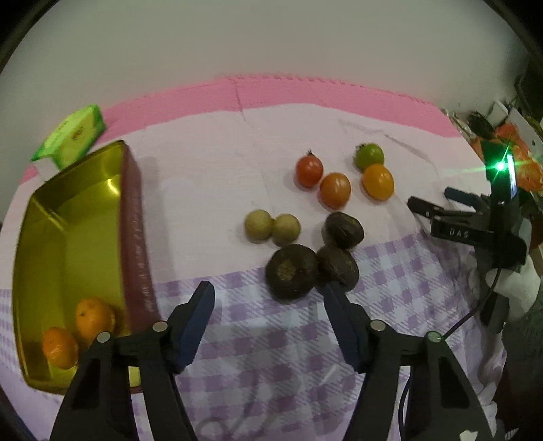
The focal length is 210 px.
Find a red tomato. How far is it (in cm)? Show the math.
Location: (309, 171)
Endpoints: (297, 182), (320, 160)
Size in the image = sqrt((320 - 297)**2 + (182 - 160)**2) = 32 px
True size ~ 3.2 cm
Distance = focal length * true size / size in the image = 210 * 3.2 / 32 = 21.0 cm
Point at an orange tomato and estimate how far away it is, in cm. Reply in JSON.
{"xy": [335, 190], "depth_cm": 18.3}
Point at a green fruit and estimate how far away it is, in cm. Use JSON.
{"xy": [369, 156], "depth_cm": 21.0}
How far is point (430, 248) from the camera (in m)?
0.172
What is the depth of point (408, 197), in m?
0.218
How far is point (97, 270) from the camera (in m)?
0.149
